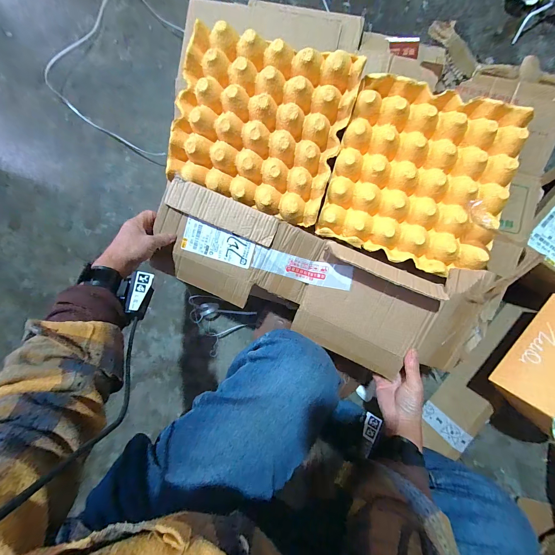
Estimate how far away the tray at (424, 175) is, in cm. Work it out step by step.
Edge pixels: (449, 90), (396, 262)
True span ≈ 31.5 cm
Apparent span = √((449 − 396)² + (262 − 90)²) = 180 px
Focal length ≈ 270 px
Distance = focal length × true span / apparent span = 270 × 31.5 / 180 = 47.2 cm
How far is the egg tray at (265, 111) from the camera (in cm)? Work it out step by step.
Edge pixels: (280, 40), (235, 201)
True span ≈ 29.9 cm
Apparent span = √((280 − 235)² + (201 − 40)²) = 167 px
Distance = focal length × true span / apparent span = 270 × 29.9 / 167 = 48.3 cm
